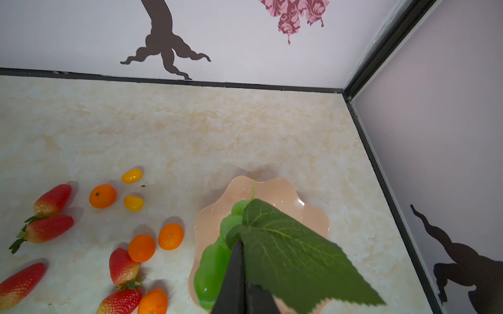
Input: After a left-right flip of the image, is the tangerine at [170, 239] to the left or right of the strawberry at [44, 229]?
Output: left
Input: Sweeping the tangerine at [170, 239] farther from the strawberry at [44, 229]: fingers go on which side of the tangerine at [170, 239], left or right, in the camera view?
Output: left
